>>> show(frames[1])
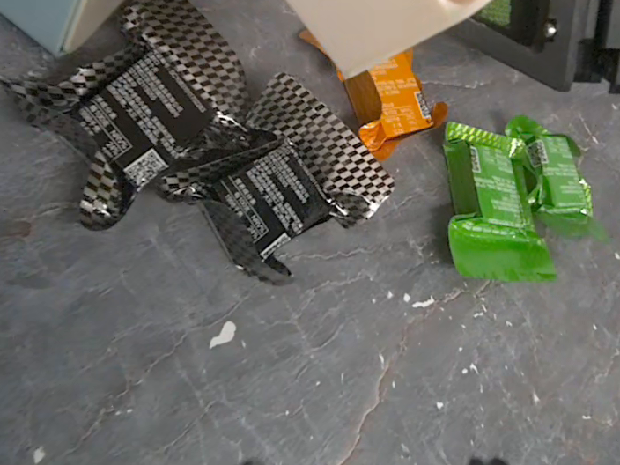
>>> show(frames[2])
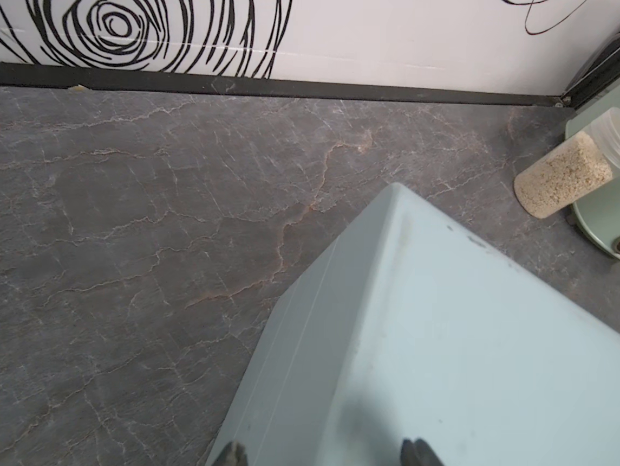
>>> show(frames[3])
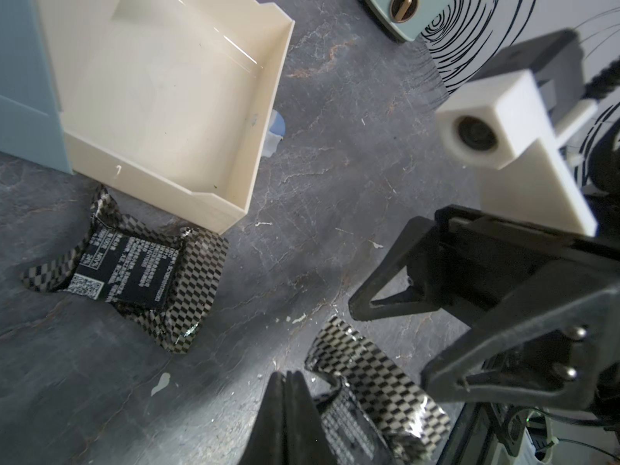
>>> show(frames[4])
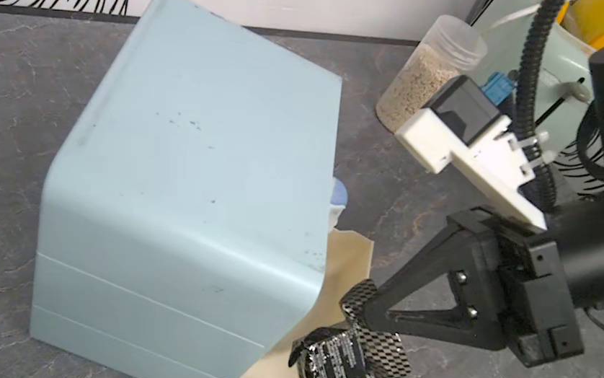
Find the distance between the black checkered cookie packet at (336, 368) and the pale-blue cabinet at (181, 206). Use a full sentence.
The estimated distance from the pale-blue cabinet at (181, 206) to the black checkered cookie packet at (336, 368) is 15.4 cm.
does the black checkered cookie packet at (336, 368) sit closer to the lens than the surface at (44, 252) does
no
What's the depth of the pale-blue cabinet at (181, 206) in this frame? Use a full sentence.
In camera coordinates, the pale-blue cabinet at (181, 206) has a depth of 20.8 cm.
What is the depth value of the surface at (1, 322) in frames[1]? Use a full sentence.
By my estimate, the surface at (1, 322) in frames[1] is 19.3 cm from the camera.
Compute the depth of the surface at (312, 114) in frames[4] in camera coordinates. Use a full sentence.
The z-distance from the camera to the surface at (312, 114) in frames[4] is 29.4 cm.
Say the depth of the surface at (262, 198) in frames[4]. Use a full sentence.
Looking through the camera, the surface at (262, 198) in frames[4] is about 23.5 cm away.
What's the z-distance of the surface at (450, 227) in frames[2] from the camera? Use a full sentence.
The range from the camera to the surface at (450, 227) in frames[2] is 14.1 cm.
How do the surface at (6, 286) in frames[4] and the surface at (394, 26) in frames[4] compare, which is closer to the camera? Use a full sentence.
Of the surface at (394, 26) in frames[4] and the surface at (6, 286) in frames[4], the one nearer the lens is the surface at (6, 286) in frames[4].
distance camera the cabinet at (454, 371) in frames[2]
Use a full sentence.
Looking through the camera, the cabinet at (454, 371) in frames[2] is about 11.3 cm away.
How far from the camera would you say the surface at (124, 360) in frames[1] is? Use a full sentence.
Along the camera's viewing axis, the surface at (124, 360) in frames[1] is 20.8 cm out.
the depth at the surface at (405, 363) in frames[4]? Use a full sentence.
The surface at (405, 363) in frames[4] has a depth from the camera of 33.4 cm.
